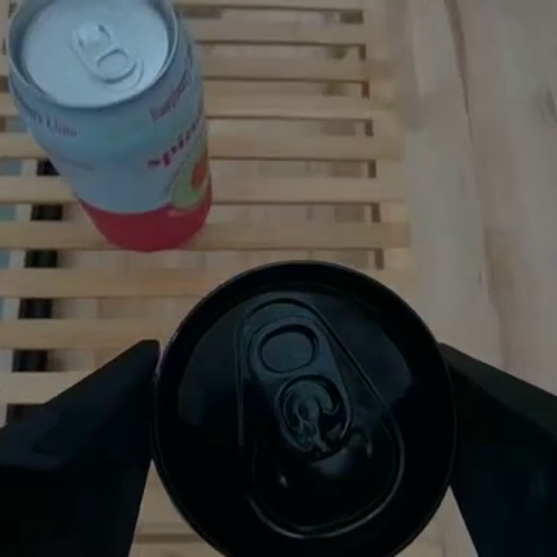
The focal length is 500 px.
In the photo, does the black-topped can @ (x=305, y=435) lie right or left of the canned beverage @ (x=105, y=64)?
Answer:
right
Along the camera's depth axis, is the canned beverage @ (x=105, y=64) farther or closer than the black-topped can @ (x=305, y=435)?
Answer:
farther
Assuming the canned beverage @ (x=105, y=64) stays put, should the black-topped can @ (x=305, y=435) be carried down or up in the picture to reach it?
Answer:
up
